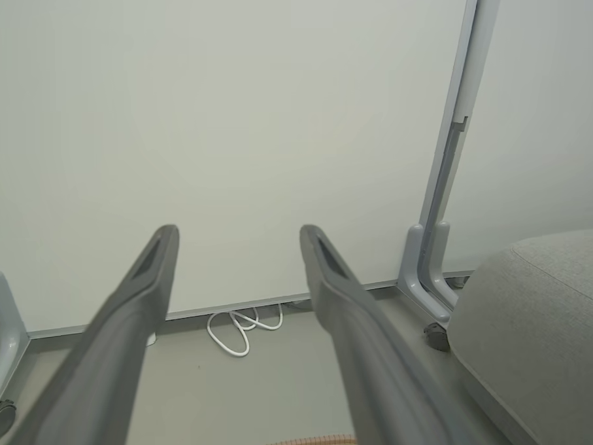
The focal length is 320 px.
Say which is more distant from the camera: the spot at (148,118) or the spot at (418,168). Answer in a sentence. The spot at (418,168) sits farther back.
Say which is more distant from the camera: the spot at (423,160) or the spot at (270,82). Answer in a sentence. The spot at (423,160) sits farther back.
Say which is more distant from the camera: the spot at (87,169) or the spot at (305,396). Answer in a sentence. The spot at (305,396) sits farther back.
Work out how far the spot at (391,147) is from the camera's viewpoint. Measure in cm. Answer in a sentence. The depth is 72.4 centimeters.
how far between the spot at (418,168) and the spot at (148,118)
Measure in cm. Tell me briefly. Roughly 59.3 centimeters in a straight line.
